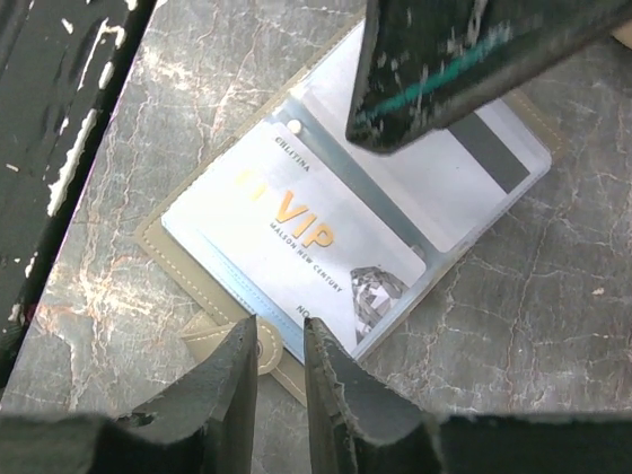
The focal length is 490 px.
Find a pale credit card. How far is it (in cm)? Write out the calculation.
Location: (269, 205)
Edge pixels: (211, 165), (377, 323)
Span in pixels = √((377 - 211)² + (323 - 165)²) = 229 px
True span ≈ 9.1 cm
Depth = focal length · true span / span in pixels = 490 · 9.1 / 229 = 19.5 cm
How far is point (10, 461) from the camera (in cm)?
3.2
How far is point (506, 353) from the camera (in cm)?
21.2
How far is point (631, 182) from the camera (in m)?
0.217
